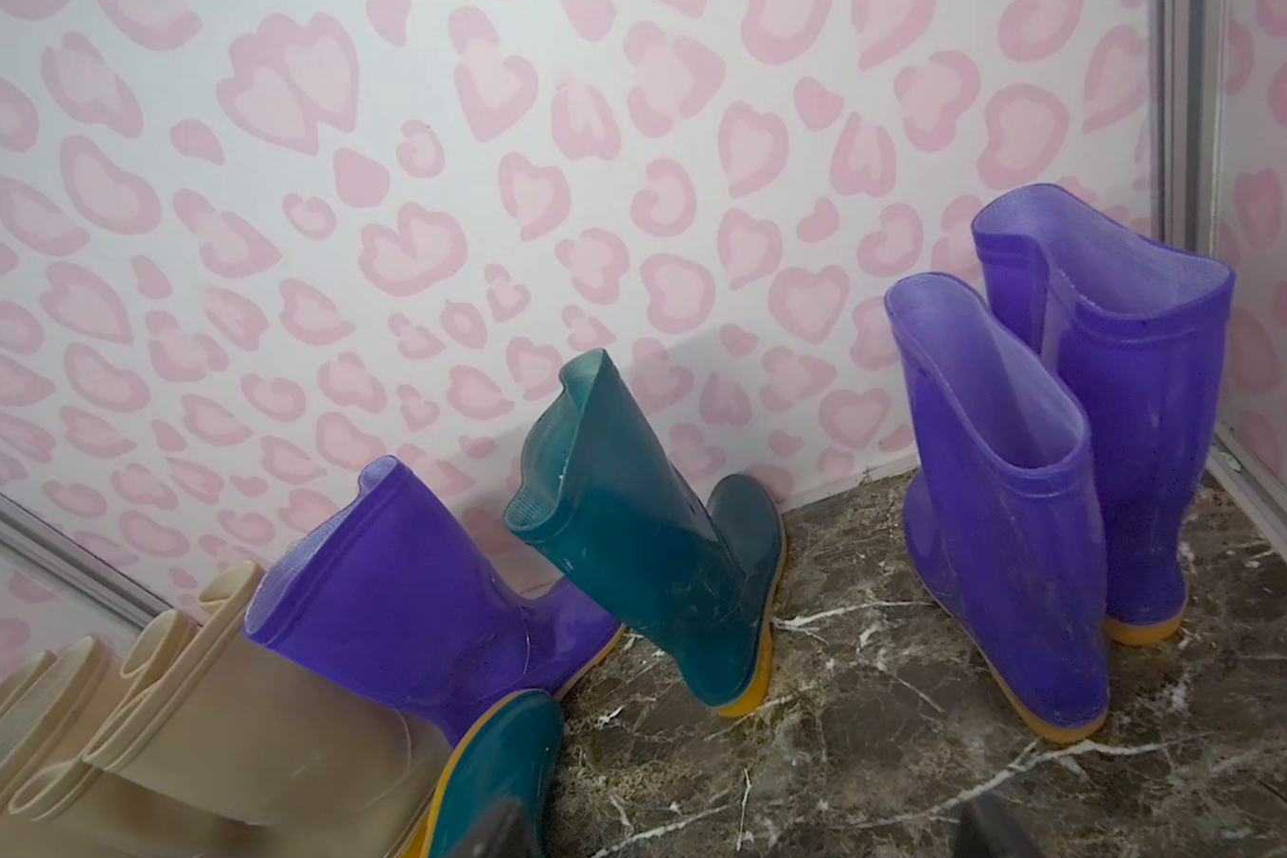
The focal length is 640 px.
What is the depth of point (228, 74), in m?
0.474
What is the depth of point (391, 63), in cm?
47.0
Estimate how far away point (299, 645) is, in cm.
43.7
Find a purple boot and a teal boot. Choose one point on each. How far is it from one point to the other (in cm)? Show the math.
Purple boot: at (386, 607), depth ≈ 48.7 cm
Teal boot: at (677, 565), depth ≈ 45.5 cm
Gap in the image plane ≈ 22.8 cm
Depth gap = 48.7 - 45.5 = 3.2 cm
Straight-line distance = sqrt(gap in the image plane^2 + depth gap^2) = sqrt(22.8^2 + 3.2^2) = 23.0 cm
